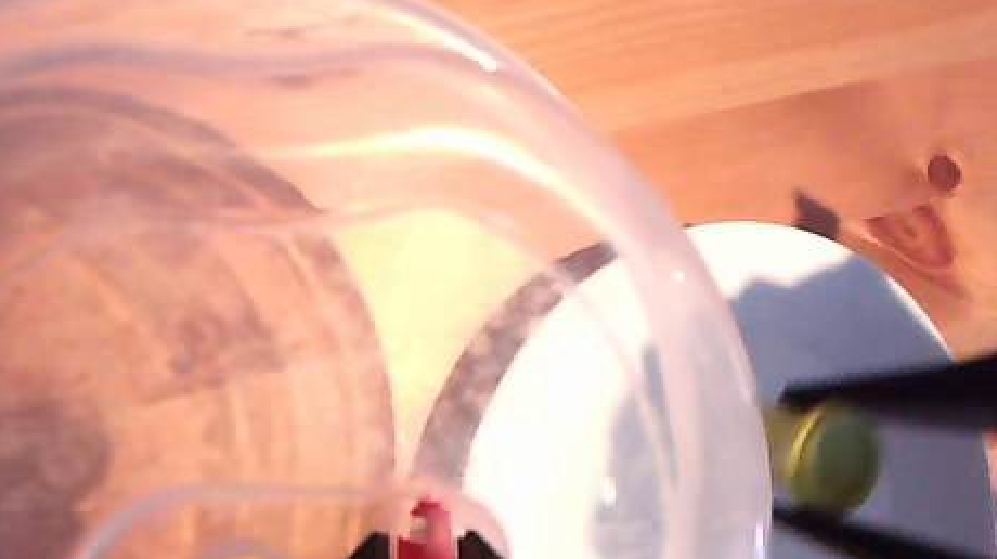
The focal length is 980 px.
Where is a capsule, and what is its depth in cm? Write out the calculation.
Pixel: (822, 451)
Opposite edges: (771, 463), (880, 458)
Span in pixels = sqrt((880 - 771)**2 + (463 - 458)**2) = 109 px
Real span ~ 2.9 cm
Depth = focal length * real span / span in pixels = 980 * 2.9 / 109 = 26.1 cm
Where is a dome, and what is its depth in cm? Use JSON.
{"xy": [183, 360], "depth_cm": 26.4}
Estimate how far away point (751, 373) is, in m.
0.315
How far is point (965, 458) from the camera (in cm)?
33.6
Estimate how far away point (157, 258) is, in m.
0.262
